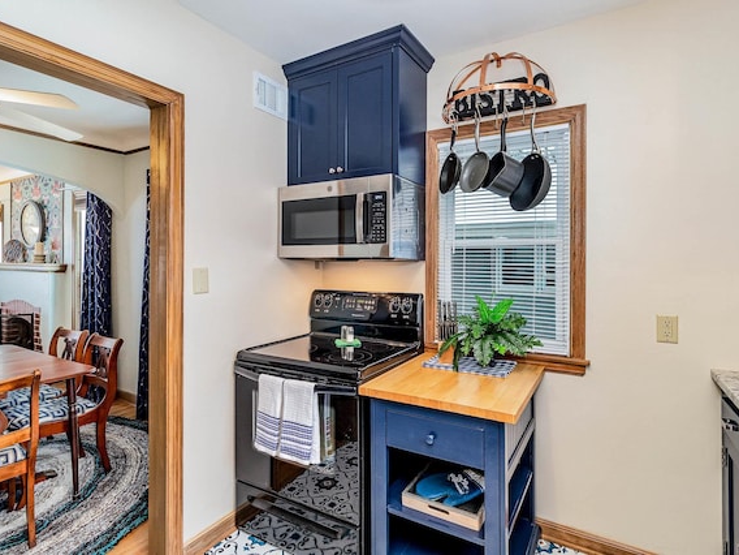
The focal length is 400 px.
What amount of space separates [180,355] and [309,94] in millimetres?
1527

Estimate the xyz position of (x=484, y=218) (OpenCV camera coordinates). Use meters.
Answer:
(0.61, -0.31, 2.10)

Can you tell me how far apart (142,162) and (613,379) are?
4082 millimetres

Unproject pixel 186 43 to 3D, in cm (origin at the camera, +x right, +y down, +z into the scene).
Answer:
(-80, -103, 182)

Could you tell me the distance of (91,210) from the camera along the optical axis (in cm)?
405

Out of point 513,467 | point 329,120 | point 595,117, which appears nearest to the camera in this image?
point 513,467

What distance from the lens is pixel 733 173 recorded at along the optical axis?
1.53 m

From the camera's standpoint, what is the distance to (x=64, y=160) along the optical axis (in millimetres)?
3586

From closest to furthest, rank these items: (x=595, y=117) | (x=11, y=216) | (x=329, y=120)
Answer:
(x=595, y=117) < (x=329, y=120) < (x=11, y=216)

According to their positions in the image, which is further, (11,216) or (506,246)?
(11,216)

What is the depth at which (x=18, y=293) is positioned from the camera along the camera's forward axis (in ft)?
16.5

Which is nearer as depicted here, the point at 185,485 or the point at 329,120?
the point at 185,485

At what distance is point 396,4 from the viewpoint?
1740mm

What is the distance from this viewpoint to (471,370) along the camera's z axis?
5.91 feet

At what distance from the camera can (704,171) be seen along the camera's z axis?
158cm

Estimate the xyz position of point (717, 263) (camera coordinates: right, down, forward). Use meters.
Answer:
(1.41, -0.06, 1.56)

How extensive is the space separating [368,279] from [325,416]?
95cm

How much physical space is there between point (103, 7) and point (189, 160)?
59 cm

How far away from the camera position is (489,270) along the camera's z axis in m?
2.10

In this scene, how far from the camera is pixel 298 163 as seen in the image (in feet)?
7.66

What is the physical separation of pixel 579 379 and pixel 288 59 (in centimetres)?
225

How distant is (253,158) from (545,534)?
239cm
